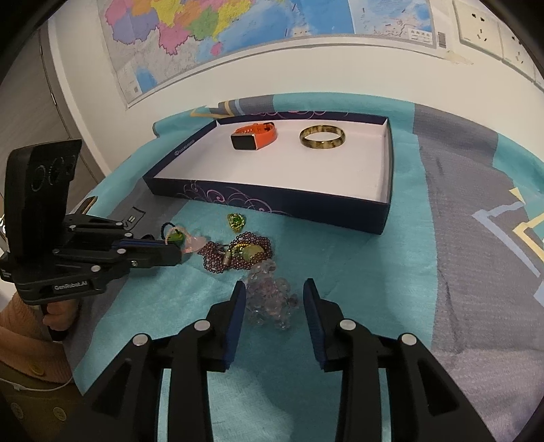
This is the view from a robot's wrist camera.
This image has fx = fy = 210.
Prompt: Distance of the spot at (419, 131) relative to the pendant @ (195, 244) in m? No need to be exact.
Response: 0.36

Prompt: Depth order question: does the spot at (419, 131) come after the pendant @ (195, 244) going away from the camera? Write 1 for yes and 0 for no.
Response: 1

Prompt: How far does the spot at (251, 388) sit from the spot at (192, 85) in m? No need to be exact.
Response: 0.58

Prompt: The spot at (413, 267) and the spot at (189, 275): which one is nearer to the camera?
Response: spot at (413, 267)

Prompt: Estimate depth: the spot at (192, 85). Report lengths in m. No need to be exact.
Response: 0.39

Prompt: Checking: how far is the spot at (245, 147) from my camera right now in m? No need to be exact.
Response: 0.27

